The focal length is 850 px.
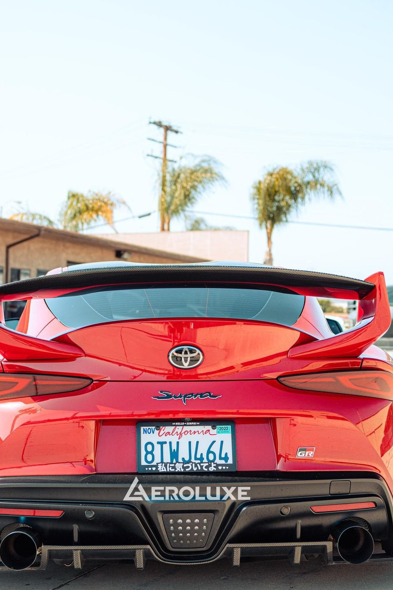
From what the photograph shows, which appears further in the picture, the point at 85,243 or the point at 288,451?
the point at 85,243

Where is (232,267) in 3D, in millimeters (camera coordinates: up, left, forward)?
(111, -147, 3477)

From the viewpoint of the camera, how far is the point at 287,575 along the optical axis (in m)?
3.79

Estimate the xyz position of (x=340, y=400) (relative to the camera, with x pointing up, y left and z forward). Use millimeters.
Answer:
(-406, -552, 3266)

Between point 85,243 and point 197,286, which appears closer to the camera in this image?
point 197,286

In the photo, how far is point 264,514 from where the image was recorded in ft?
10.3

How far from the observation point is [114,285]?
3493mm

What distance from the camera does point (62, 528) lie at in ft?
10.3

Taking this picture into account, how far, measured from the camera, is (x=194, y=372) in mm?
3188

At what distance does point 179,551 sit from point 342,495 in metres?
0.65

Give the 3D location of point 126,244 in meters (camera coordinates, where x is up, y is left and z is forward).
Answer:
(1.67, 2.33, 28.01)

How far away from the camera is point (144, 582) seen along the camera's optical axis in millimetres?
3655

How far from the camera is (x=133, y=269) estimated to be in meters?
3.46

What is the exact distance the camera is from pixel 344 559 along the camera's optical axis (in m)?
3.27

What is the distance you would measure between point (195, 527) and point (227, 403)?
0.48 m

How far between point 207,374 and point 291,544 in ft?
2.33

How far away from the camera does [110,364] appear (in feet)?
10.5

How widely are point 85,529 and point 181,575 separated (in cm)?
81

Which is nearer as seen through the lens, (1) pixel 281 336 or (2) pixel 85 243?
(1) pixel 281 336

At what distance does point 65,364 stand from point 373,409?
3.96 feet

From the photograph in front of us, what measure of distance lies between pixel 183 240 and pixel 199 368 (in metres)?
35.7
